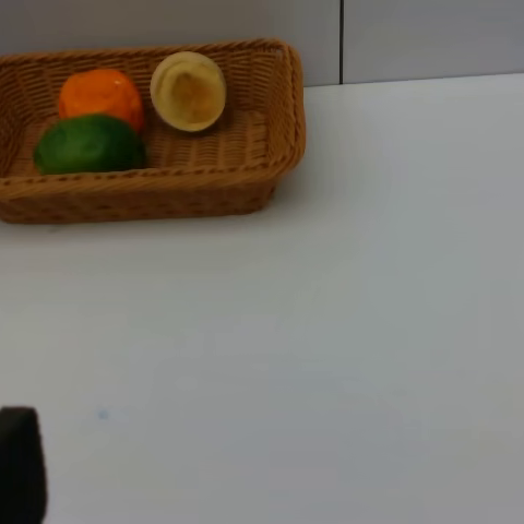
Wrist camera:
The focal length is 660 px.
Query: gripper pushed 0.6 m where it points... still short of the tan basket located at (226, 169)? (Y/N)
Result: N.
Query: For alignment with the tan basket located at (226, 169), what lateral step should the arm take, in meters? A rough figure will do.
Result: Left by 0.03 m.
